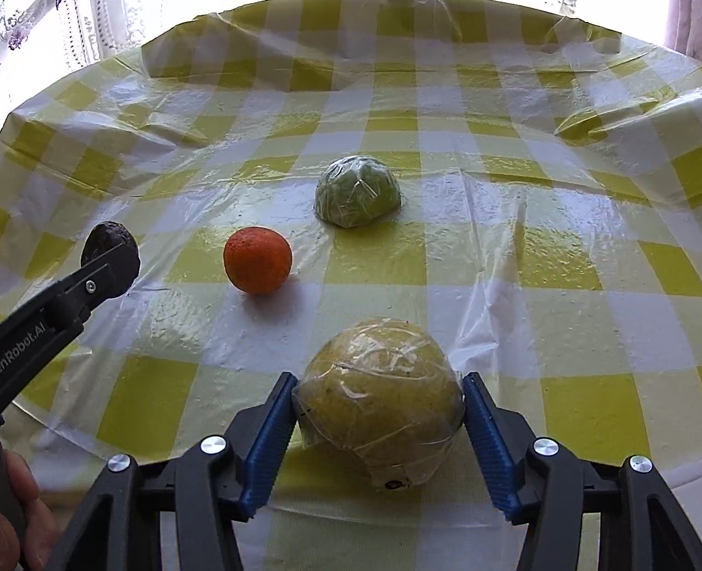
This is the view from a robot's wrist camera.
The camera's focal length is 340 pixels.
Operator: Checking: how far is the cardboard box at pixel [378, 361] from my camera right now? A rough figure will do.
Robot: No cardboard box in this image.
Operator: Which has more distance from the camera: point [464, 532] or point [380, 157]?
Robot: Point [380, 157].
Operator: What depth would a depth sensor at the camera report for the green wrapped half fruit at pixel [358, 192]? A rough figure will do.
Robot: 202 millimetres.
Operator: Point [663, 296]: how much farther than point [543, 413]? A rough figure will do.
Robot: 29 millimetres.
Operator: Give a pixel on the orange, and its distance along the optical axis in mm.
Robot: [257, 260], 169 millimetres
